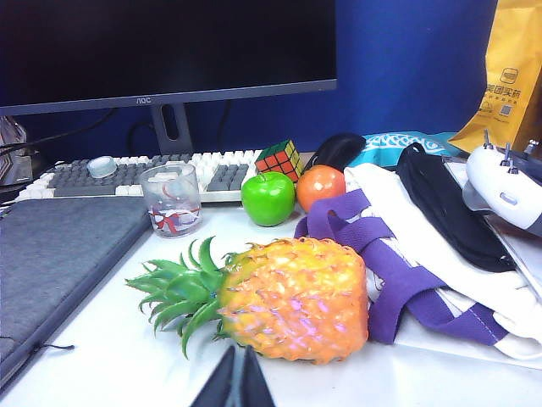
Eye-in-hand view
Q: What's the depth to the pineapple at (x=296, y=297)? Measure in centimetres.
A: It's about 29.5 centimetres away.
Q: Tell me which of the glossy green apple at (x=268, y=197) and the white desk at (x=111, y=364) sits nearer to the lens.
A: I'd say the white desk.
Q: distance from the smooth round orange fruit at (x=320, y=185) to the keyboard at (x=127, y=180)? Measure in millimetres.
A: About 359 millimetres.
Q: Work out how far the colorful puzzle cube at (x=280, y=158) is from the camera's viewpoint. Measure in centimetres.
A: I'd say 62.5 centimetres.
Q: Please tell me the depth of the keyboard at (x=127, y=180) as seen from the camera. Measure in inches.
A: 27.0 inches from the camera.
